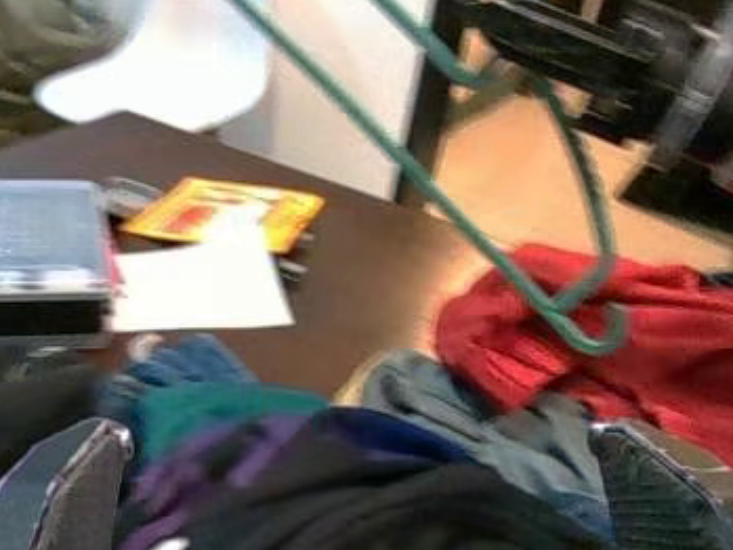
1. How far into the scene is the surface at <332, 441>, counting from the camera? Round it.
Relative to the camera, the surface at <332, 441> sits at a depth of 29 centimeters.
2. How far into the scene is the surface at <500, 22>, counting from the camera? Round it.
Relative to the camera, the surface at <500, 22> sits at a depth of 39 centimeters.
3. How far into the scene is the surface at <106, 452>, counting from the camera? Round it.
Relative to the camera, the surface at <106, 452> sits at a depth of 10 centimeters.
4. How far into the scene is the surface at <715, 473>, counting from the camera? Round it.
Relative to the camera, the surface at <715, 473> sits at a depth of 9 centimeters.
